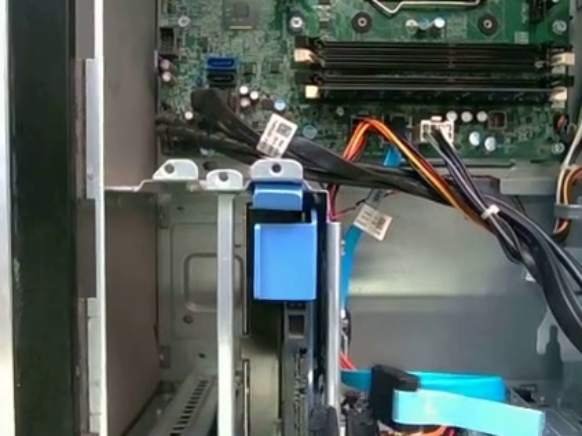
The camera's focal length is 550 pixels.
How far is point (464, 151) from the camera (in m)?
0.330
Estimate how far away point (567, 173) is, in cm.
30.9
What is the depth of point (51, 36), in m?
0.164
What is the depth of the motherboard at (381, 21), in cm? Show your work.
Real size ≈ 24.5 cm
Edge pixels: (160, 21), (570, 21)
Size in pixels = 570 − 160 = 410 px
Distance from the camera = focal length × real size ÷ size in pixels = 550 × 24.5 ÷ 410 = 32.9 cm
